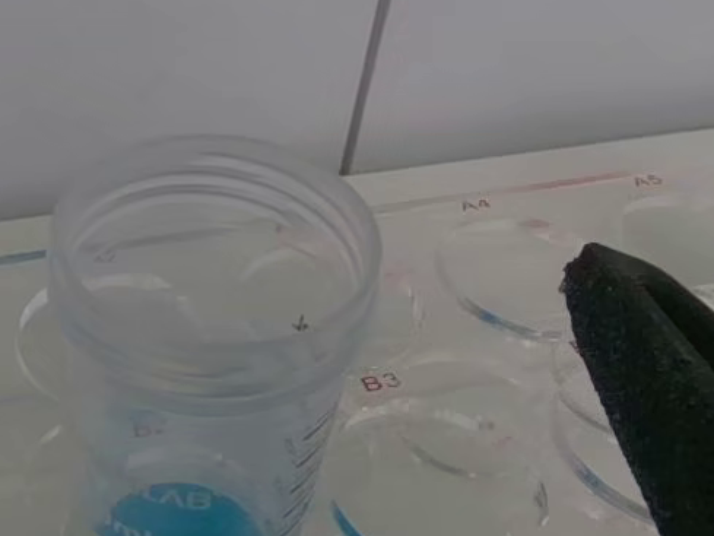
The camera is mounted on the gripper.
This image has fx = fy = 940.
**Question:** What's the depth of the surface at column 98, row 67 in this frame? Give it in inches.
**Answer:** 9.9 in

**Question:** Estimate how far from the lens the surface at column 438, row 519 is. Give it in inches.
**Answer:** 8.5 in

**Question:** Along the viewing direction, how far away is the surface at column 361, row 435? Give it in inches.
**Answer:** 8.8 in

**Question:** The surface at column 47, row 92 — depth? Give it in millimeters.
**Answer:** 249 mm

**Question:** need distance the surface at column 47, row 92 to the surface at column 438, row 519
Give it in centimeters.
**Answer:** 14.9 cm

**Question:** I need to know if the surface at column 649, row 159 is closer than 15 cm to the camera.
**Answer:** no

